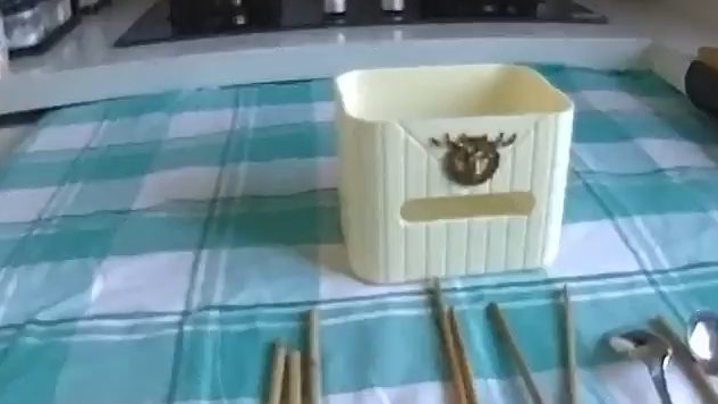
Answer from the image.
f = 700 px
The spot occupied by the cream ribbed box seen at 454,162 is where the wooden chopstick seen at 277,368 needs to end up; what move in the camera's left/right, up/down and forward/back directions gets it there? (Unit: cm) Roughly is fine. right by 11, up by 13, forward by 4
Given a 30 cm finger opening, is the cream ribbed box seen at 454,162 too wide? No.
